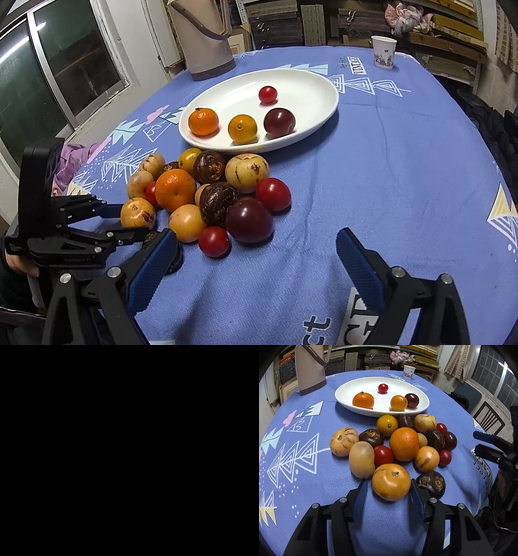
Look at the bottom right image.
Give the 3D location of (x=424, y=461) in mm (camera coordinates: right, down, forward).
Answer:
(49, 9, 131)

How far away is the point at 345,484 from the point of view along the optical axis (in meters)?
0.12

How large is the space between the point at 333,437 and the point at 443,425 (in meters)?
0.20

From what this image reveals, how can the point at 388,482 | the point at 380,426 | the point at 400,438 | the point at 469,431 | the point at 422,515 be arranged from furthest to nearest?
the point at 469,431
the point at 380,426
the point at 400,438
the point at 388,482
the point at 422,515

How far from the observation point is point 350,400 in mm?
216

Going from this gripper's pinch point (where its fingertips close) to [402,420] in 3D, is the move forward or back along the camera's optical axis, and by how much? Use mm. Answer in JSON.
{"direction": "forward", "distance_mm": 24}

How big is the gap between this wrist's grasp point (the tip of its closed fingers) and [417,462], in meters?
0.05

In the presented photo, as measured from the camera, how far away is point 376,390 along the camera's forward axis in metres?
0.27

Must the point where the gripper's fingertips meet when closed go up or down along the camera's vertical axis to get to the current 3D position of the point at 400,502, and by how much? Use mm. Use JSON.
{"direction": "down", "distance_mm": 25}

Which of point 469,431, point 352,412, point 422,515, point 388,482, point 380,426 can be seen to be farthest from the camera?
point 469,431

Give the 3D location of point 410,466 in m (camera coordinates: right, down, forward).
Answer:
(0.032, 0.017, 0.148)

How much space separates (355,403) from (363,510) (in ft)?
0.60

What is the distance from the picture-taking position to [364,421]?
189mm

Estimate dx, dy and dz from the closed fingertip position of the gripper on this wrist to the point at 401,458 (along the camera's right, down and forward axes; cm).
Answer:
(1.7, -3.1, 0.2)

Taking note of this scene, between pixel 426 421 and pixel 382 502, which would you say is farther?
pixel 426 421

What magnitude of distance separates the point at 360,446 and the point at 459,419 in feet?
1.13

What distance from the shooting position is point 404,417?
6.09 inches

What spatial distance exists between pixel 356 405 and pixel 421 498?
0.19 meters

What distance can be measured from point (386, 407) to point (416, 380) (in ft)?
1.43

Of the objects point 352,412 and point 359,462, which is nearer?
point 359,462

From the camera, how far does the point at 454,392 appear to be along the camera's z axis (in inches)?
32.15

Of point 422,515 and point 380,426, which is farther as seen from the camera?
point 380,426

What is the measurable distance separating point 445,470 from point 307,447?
25.3cm

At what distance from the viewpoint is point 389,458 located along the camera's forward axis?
12.6 centimetres

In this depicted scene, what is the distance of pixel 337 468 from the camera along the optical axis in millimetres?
130

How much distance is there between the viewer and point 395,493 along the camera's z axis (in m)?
0.09

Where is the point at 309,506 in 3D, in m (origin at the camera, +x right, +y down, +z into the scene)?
(-0.109, 0.070, 0.092)
